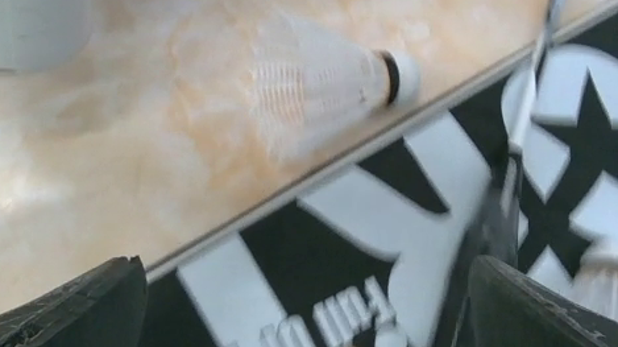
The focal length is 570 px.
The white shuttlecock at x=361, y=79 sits 14.4 centimetres from the gripper's fingertips.
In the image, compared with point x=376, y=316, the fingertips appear higher.
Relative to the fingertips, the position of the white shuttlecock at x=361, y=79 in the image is higher.
